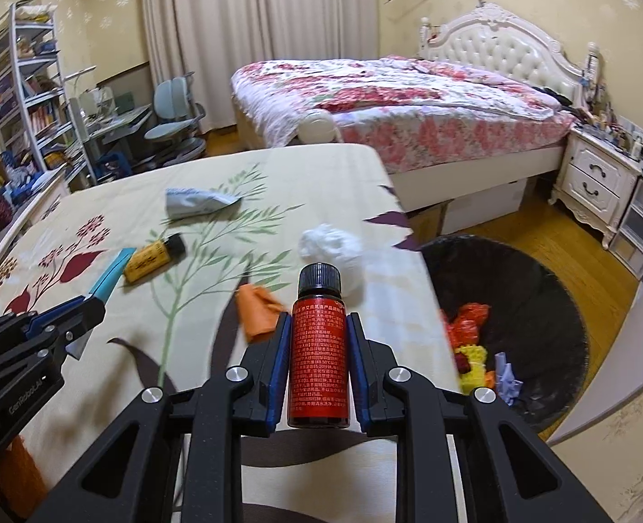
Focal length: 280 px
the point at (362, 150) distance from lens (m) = 0.42
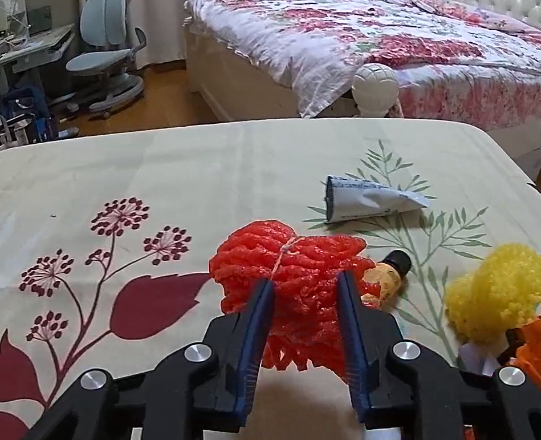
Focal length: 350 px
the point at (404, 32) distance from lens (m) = 0.85
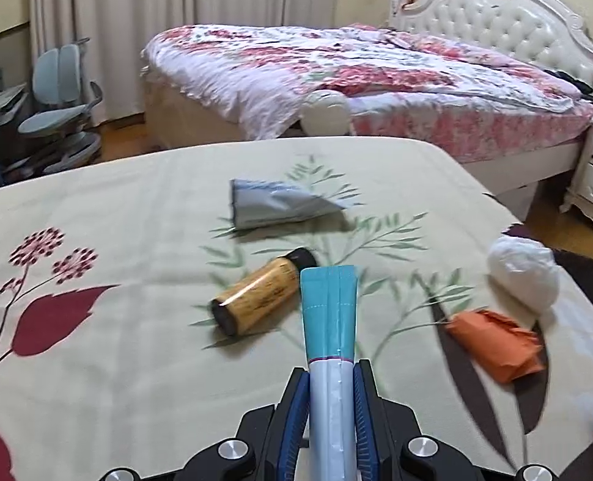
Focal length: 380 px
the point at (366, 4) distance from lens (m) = 2.92
